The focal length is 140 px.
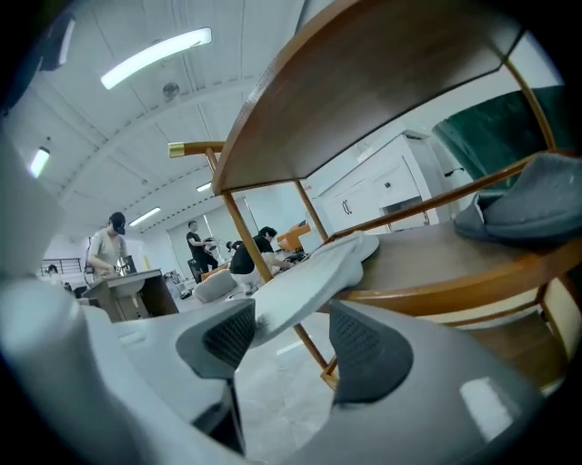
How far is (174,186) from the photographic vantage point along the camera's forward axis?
2903 mm

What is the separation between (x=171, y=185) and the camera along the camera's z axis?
287.8 cm

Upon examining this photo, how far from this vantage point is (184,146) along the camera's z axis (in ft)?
0.69

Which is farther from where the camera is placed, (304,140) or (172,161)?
(172,161)

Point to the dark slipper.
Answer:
[522, 208]

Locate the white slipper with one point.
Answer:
[309,272]

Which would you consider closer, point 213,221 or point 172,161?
point 172,161

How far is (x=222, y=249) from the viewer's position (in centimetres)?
484.9

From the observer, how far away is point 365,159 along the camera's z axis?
766 mm

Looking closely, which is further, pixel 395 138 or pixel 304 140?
pixel 395 138

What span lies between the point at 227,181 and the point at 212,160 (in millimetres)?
94

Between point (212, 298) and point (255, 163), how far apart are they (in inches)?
103.29

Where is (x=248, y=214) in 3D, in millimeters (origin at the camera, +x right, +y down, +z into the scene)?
(-1559, -620, 5043)

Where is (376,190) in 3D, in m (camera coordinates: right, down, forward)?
(0.567, -0.269, 0.793)

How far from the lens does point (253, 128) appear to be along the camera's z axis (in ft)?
0.42

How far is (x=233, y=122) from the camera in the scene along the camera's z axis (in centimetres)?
221.8

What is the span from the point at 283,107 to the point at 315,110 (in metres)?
0.05

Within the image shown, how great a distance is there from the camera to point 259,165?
0.22 meters

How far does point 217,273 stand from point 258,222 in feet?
9.96
